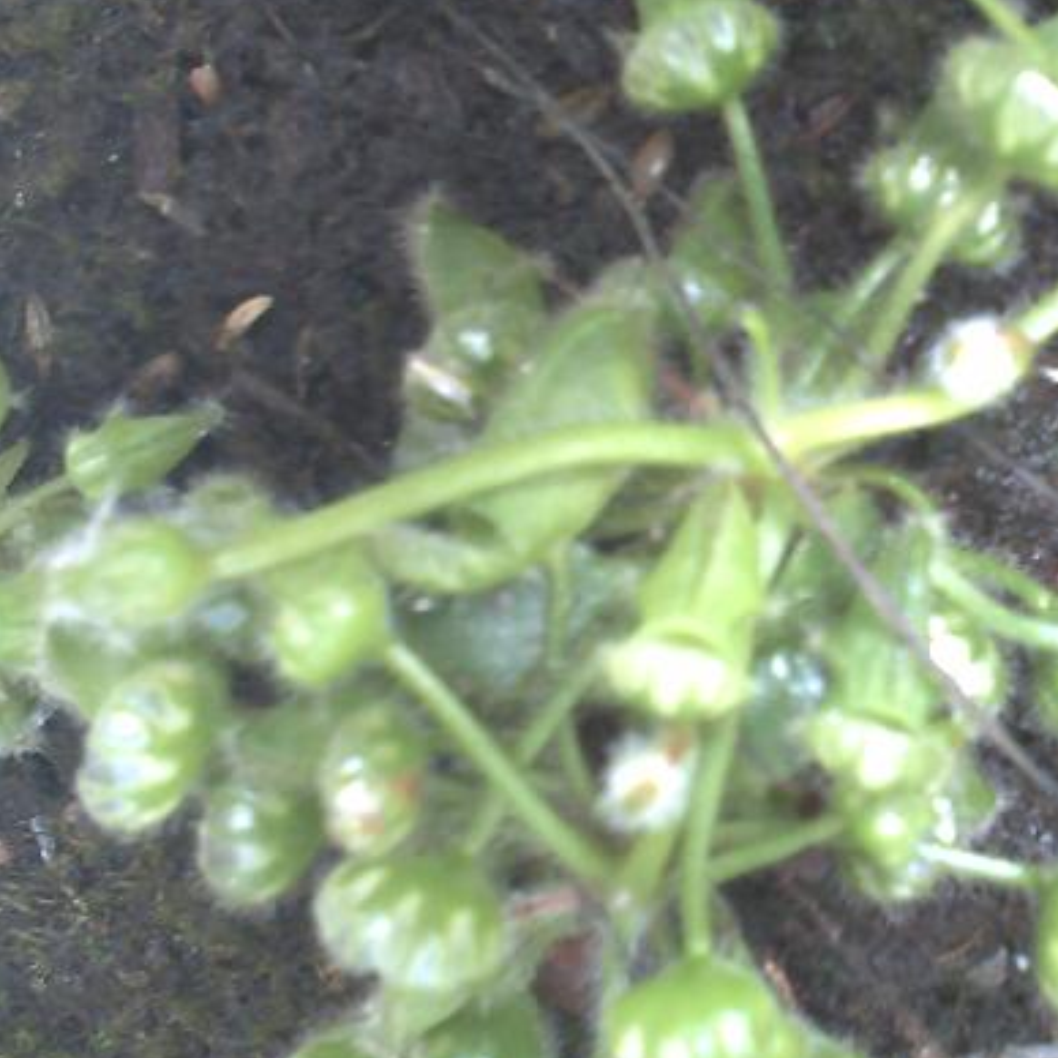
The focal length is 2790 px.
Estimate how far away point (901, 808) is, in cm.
8.2
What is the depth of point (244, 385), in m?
0.103
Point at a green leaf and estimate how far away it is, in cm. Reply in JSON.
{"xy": [134, 451], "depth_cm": 9.1}
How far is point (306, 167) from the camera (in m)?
0.102
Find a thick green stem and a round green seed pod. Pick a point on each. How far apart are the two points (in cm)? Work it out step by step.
Thick green stem: pixel (484, 481), depth ≈ 7.6 cm
Round green seed pod: pixel (699, 1032), depth ≈ 7.7 cm
Offset in the image plane ≈ 1.6 cm
Depth offset = 7.7 - 7.6 = 0.1 cm
Total distance = √(offset in the image plane² + depth offset²) = √(1.6² + 0.1²) = 1.6 cm
